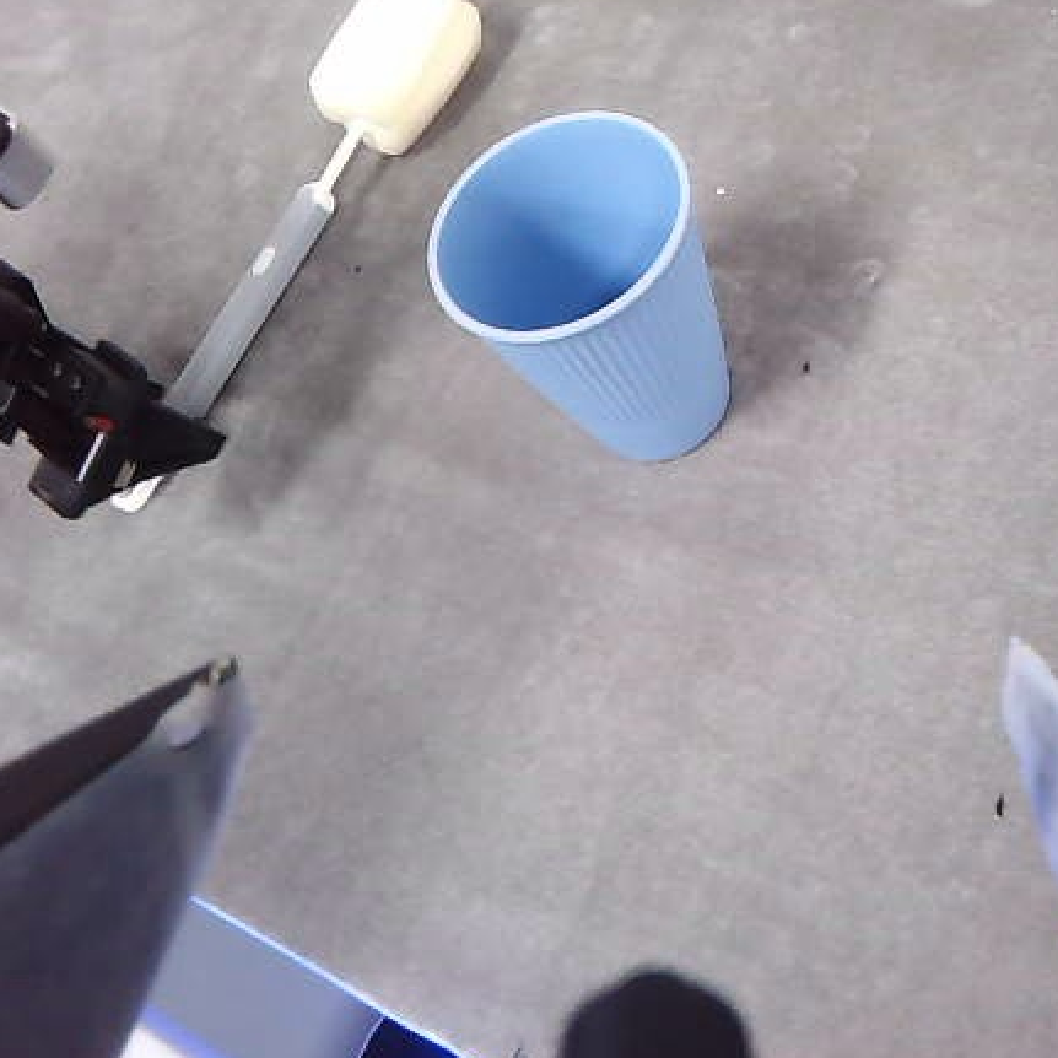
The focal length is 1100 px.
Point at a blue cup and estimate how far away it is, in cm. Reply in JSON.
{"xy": [565, 256], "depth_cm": 38.5}
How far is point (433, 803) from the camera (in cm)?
37.6
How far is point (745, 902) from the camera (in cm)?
8.9
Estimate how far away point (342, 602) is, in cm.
42.3
